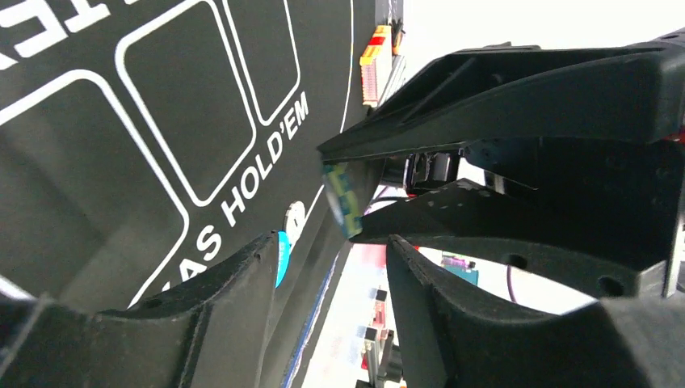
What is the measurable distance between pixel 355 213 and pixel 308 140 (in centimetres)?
18.4

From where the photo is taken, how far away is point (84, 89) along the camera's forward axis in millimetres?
124

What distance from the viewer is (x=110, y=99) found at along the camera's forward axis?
13.4 centimetres

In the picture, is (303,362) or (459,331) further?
(303,362)

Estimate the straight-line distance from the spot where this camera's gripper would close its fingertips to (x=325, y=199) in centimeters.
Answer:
24.9

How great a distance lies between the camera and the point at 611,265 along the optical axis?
0.118 meters

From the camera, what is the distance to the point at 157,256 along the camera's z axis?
170mm

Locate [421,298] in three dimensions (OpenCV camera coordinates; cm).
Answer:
(2.1, 2.5, 8.7)

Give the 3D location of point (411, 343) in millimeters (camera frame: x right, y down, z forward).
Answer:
(21, 41, 97)

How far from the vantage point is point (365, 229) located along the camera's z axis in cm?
17.4

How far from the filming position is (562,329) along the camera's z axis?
1.52 inches

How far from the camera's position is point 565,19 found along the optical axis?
0.590 metres

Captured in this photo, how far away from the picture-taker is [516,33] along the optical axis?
0.630 meters

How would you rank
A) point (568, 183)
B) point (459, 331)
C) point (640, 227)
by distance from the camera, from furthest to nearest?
1. point (568, 183)
2. point (640, 227)
3. point (459, 331)

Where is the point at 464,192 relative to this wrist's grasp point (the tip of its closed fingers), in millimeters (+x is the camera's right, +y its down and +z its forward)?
(69, -20, 31)

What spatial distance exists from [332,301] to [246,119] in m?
0.341

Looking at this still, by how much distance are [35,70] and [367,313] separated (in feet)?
2.617

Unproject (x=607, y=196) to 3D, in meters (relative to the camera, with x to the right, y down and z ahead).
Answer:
(0.098, 0.000, 0.124)

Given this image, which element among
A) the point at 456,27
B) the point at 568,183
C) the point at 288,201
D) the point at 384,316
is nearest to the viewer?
the point at 568,183

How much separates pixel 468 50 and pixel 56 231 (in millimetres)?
180

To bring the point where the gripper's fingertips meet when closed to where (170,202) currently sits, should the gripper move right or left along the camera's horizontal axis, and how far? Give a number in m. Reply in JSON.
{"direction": "left", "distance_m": 0.080}

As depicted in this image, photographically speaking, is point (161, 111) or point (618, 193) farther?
point (161, 111)

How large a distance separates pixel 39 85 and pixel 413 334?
0.138 meters

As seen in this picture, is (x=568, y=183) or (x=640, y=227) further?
(x=568, y=183)

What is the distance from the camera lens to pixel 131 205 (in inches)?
5.95

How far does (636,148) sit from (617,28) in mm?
653

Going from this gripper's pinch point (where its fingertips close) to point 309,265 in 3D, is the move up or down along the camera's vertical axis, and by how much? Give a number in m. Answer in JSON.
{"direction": "down", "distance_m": 0.058}
